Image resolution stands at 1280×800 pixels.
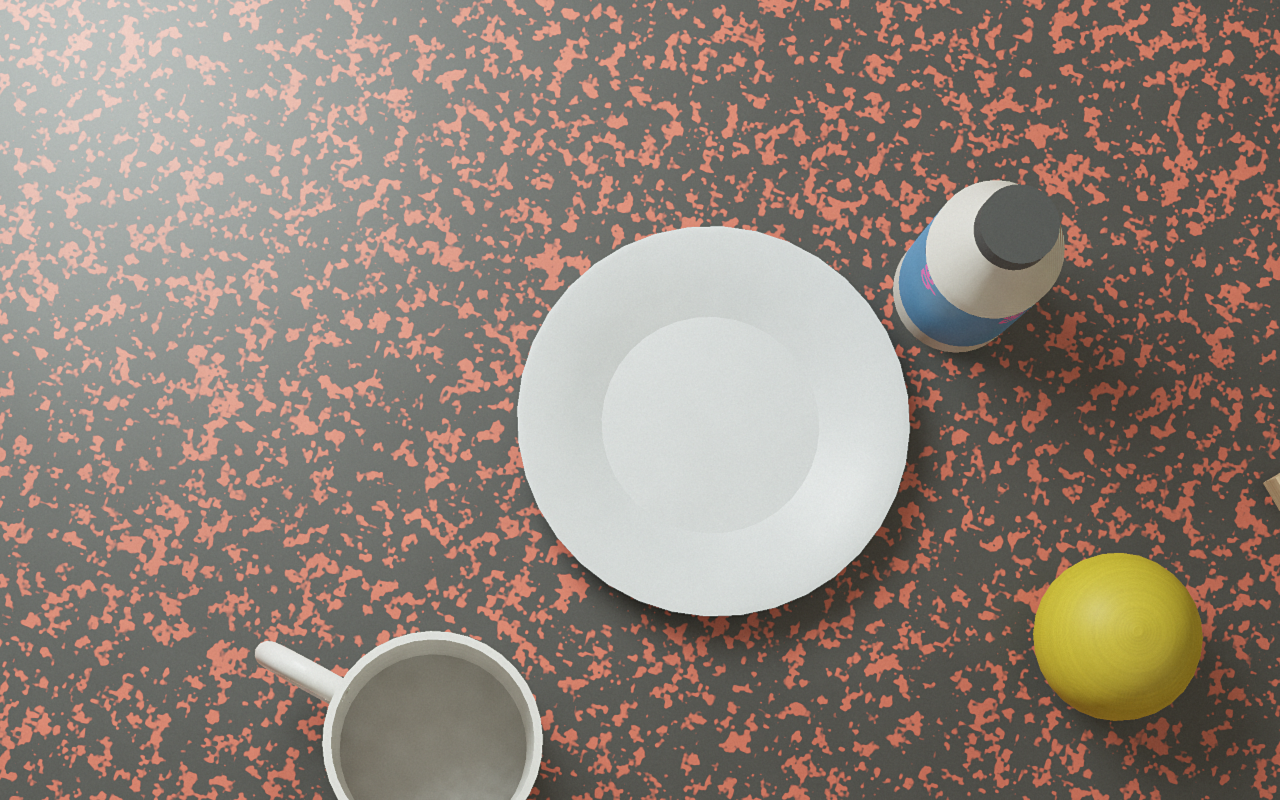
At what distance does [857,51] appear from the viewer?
1186 mm

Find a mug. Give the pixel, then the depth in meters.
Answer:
(422, 720), 1.127 meters

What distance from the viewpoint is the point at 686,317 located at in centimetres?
115.9

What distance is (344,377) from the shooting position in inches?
45.27

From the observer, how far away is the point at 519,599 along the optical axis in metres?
1.14

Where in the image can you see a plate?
(713, 421)

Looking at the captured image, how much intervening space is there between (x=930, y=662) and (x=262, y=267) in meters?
0.32

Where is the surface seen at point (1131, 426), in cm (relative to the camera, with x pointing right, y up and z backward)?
(20.4, -1.1, -117.0)

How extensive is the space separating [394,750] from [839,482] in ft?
0.69

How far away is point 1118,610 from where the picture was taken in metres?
1.09

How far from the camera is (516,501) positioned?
1.15m

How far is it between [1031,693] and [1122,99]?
254 mm

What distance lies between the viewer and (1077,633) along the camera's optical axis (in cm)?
109.6

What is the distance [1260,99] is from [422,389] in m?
0.38

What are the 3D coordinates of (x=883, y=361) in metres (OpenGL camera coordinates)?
(0.099, 0.016, -1.148)

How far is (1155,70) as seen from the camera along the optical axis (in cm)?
119.4
